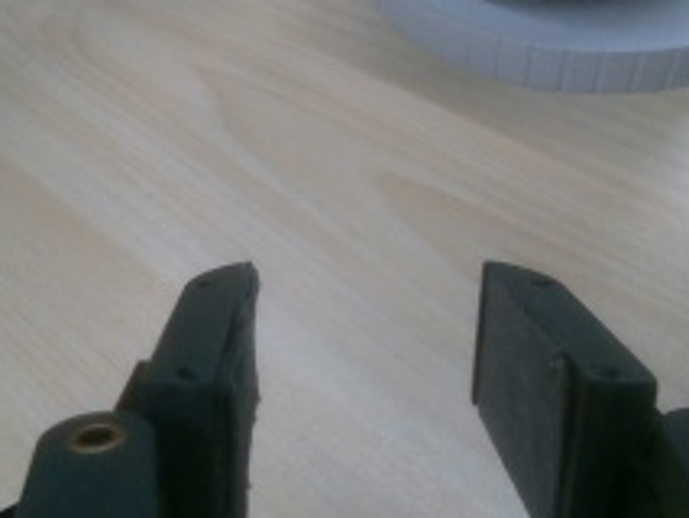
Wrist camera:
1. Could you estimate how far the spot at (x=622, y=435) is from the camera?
Roughly 74 millimeters from the viewpoint.
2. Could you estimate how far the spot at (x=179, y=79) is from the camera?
Roughly 246 millimeters from the viewpoint.
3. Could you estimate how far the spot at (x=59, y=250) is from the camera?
Roughly 203 millimeters from the viewpoint.
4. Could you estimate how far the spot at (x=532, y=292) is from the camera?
Roughly 93 millimeters from the viewpoint.
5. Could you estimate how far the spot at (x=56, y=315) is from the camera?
Roughly 189 millimeters from the viewpoint.
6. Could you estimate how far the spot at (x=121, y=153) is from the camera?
Roughly 225 millimeters from the viewpoint.
